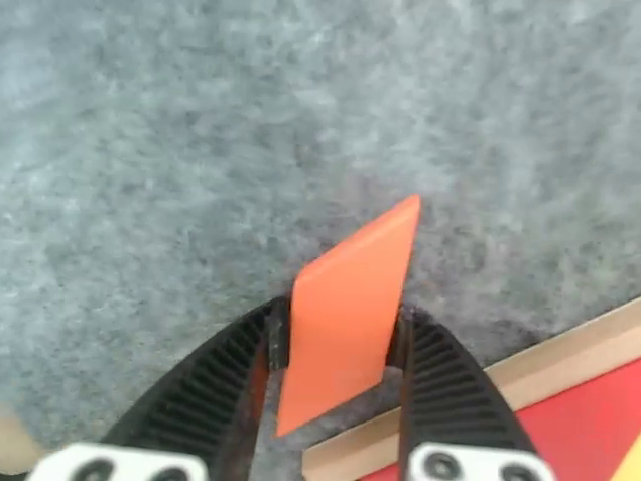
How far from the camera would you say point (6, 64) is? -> The estimated depth of point (6, 64) from the camera is 9.6 centimetres.
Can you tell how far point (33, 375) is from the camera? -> The image puts point (33, 375) at a depth of 12.4 centimetres.
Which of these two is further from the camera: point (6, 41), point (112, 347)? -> Comparing point (6, 41) with point (112, 347), the object at greater depth is point (112, 347).
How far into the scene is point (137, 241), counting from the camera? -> Measured from the camera, point (137, 241) is 11.0 centimetres away.
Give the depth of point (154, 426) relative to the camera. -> The depth of point (154, 426) is 8.4 centimetres.
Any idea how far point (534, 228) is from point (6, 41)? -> A straight line from point (534, 228) to point (6, 41) would be 12.3 centimetres long.
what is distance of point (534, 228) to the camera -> The depth of point (534, 228) is 10.9 centimetres.
